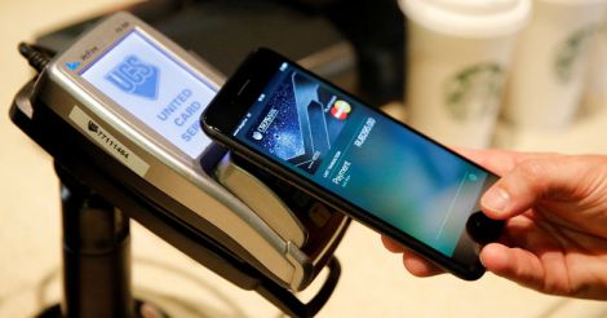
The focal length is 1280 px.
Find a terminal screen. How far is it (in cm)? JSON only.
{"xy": [154, 89], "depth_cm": 58.8}
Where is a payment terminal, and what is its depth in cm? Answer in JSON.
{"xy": [177, 153], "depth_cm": 56.2}
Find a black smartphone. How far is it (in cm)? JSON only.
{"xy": [354, 160], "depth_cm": 59.7}
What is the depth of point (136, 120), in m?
0.564
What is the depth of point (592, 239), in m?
0.676
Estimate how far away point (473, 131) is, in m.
0.851
